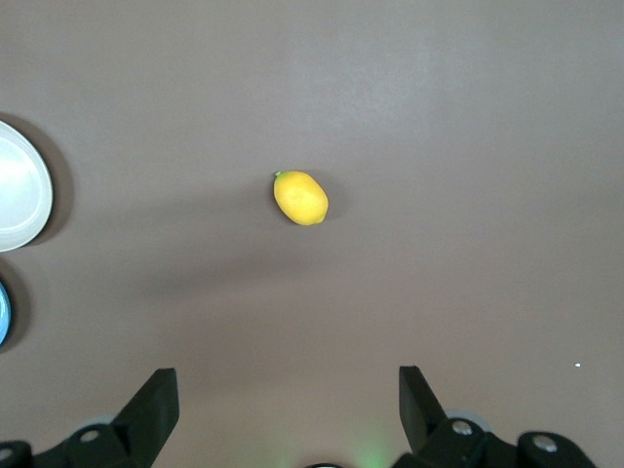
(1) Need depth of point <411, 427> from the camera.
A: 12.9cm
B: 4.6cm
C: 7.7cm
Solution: A: 12.9cm
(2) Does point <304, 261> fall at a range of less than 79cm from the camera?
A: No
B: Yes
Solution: B: Yes
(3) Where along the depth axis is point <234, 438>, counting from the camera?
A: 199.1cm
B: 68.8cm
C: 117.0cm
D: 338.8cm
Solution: B: 68.8cm
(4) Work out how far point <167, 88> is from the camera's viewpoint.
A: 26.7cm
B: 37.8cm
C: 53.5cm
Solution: C: 53.5cm
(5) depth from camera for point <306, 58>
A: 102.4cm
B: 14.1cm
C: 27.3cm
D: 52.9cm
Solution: D: 52.9cm
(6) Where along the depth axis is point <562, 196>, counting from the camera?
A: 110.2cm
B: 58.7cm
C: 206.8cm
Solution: B: 58.7cm
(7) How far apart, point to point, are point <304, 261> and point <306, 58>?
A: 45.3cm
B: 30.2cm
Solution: B: 30.2cm
